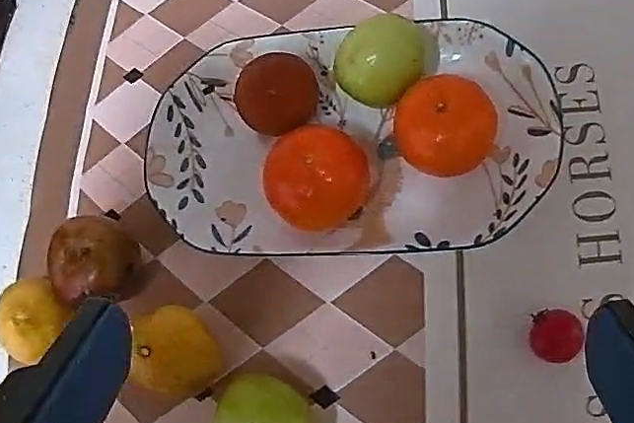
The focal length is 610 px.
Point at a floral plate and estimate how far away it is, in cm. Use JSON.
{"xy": [183, 149], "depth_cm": 42.8}
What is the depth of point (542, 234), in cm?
37.0
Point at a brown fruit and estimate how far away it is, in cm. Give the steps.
Position in the image: (274, 92)
Edge pixels: (235, 107), (317, 80)
Apparent span = √((317 - 235)² + (107 - 80)²) = 86 px
Real span ≈ 5.7 cm
Distance from the camera = focal length × real span / apparent span = 610 × 5.7 / 86 = 40.4 cm
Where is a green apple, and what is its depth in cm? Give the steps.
Position in the image: (381, 57)
Edge pixels: (343, 91), (424, 24)
Apparent span = √((424 - 343)² + (91 - 24)²) = 105 px
Real span ≈ 6.7 cm
Distance from the camera = focal length × real span / apparent span = 610 × 6.7 / 105 = 38.9 cm
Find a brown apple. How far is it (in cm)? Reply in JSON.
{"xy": [92, 257], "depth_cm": 36.1}
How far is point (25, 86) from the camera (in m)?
0.51
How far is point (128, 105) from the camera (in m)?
0.47
